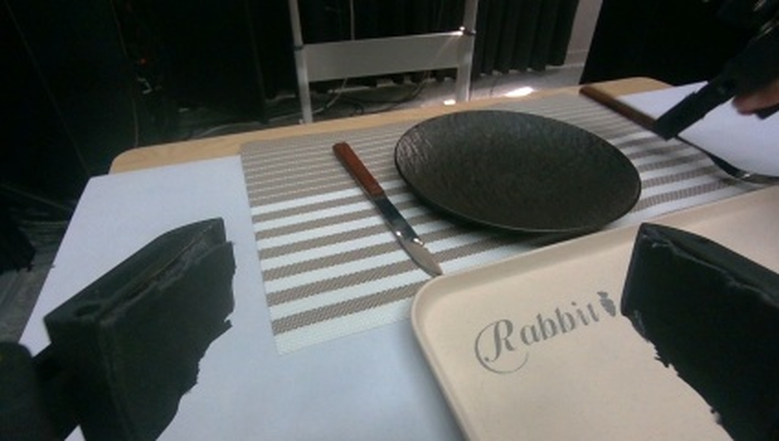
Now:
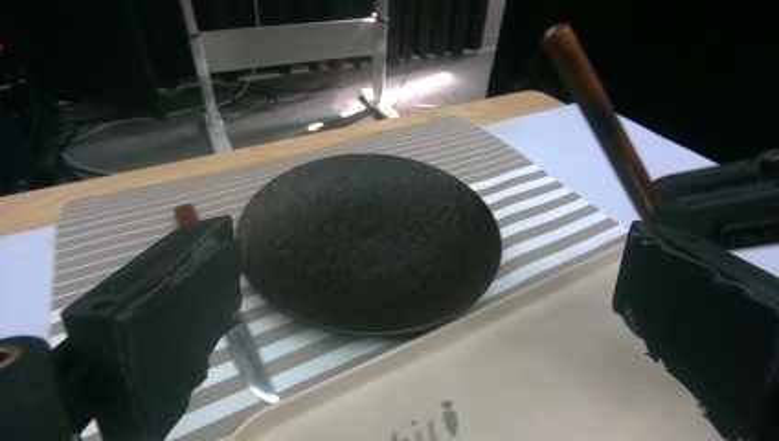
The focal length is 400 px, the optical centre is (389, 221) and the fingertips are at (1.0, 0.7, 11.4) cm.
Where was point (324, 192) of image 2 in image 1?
[460, 139]
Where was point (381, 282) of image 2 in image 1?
[526, 203]
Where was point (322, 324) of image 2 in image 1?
[481, 227]
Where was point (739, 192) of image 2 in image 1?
out of view
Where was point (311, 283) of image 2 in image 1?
[464, 200]
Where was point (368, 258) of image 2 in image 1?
[510, 186]
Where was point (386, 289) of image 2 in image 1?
[532, 208]
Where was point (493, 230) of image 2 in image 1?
[629, 169]
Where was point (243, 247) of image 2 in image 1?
[402, 169]
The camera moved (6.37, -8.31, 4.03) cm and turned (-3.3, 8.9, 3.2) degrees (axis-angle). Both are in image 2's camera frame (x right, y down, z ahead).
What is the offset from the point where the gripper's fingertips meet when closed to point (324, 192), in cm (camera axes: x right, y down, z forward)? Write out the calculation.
Match in image 1: (460, 139)
Lens distortion: small
With the camera's turn undone = (460, 139) rotated by (3.3, -8.9, -3.2) degrees = (392, 114)
Parallax in y = 114 − 192 = -78 px
Pixels from centre = 114 − 221 = -107 px
Depth = (focal length × move down − pixels from centre × move ahead) ÷ parallax = (400 × (-8.31) − (-107) × 4.03) ÷ (-78) = (-3324 − (-431.21)) ÷ (-78) = -2892.79 ÷ (-78) = 37.1 cm
Right of the camera = (x − centre x) × depth ÷ focal length = (324 − 389) × 37.1 ÷ 400 = -6.0 cm
Down from the camera = (y − centre y) × depth ÷ focal length = (192 − 221) × 37.1 ÷ 400 = -2.7 cm
From the fingertips = (right, down, depth) − fingertips = (-6.0, -2.7, 37.1) − (1.0, 0.7, 11.4) = (-7.0, -3.4, 25.7) cm
Between the fingers? no
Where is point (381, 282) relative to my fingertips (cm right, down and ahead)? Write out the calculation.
Match in image 1: (526, 203)
Lens distortion: small
With the camera's turn undone = (526, 203) rotated by (3.3, -8.9, -3.2) degrees = (458, 175)
Parallax in y = 175 − 282 = -107 px
Pixels from centre = 175 − 221 = -46 px
Depth = (focal length × move down − pixels from centre × move ahead) ÷ parallax = (400 × (-8.31) − (-46) × 4.03) ÷ (-107) = (-3324 − (-185.38)) ÷ (-107) = -3138.62 ÷ (-107) = 29.3 cm
Right of the camera = (x − centre x) × depth ÷ focal length = (381 − 389) × 29.3 ÷ 400 = -0.6 cm
Down from the camera = (y − centre y) × depth ÷ focal length = (282 − 221) × 29.3 ÷ 400 = 4.5 cm
From the fingertips = (right, down, depth) − fingertips = (-0.6, 4.5, 29.3) − (1.0, 0.7, 11.4) = (-1.6, 3.8, 17.9) cm
Between the fingers? no
